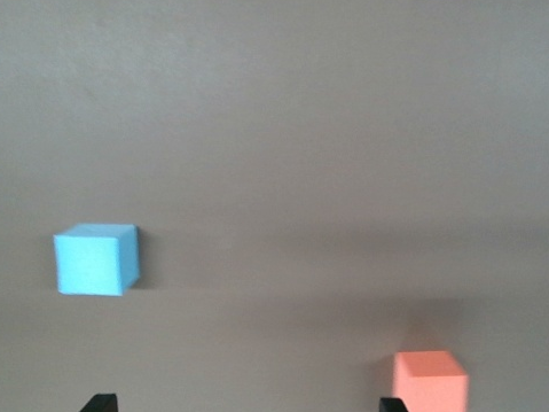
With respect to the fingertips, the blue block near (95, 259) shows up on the left side of the frame.
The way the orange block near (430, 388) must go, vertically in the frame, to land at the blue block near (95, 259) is up.
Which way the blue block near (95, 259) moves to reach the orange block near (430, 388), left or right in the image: right.
